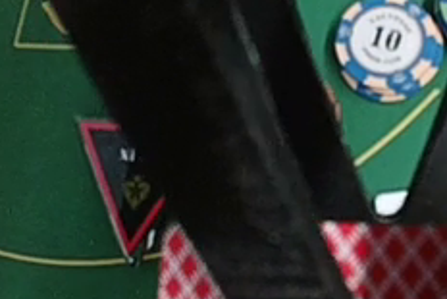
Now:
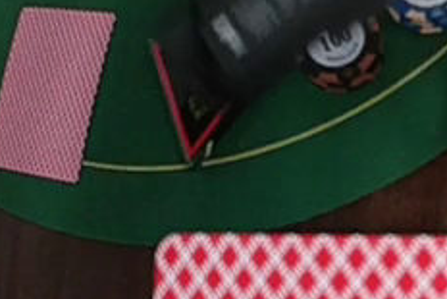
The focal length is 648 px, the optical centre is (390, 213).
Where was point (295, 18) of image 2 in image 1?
moved
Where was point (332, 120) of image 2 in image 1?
hidden
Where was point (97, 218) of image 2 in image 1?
out of view
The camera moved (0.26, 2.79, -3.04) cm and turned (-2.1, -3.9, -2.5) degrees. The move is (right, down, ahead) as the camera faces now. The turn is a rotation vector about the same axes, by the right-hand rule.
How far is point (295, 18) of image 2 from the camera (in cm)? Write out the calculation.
In image 1: it moved, so can't triangulate
Estimated depth ≈ 12.4 cm
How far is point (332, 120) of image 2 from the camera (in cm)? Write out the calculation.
In image 1: hidden, so can't triangulate
Estimated depth ≈ 28.8 cm
